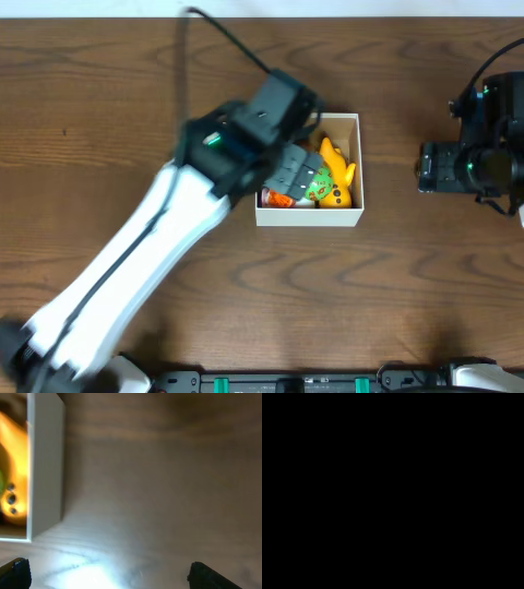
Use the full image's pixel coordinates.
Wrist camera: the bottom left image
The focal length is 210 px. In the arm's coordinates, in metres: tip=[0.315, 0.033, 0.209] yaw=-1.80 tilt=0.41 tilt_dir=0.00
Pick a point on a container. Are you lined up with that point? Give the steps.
Container: at (46, 463)
Where the gripper would land: (123, 520)
Error right in the picture ~ -0.091 m
Error up in the picture ~ 0.076 m
Picture right, in the arm's axes = (cos(yaw), sin(yaw)) = (cos(-1.80), sin(-1.80)) = (-0.227, -0.974)
Picture up, in the arm's axes = (-sin(yaw), cos(yaw)) = (0.974, -0.227)
Move = error right * picture right + error up * picture up = -0.091 * (-0.227, -0.974) + 0.076 * (0.974, -0.227) = (0.095, 0.071) m
Target = tip + move = (0.315, 0.033) + (0.095, 0.071) = (0.410, 0.104) m
Distance to move = sqrt(0.095**2 + 0.071**2) = 0.119 m
Lined up (within 0.02 m)? 0.119 >= 0.02, so no
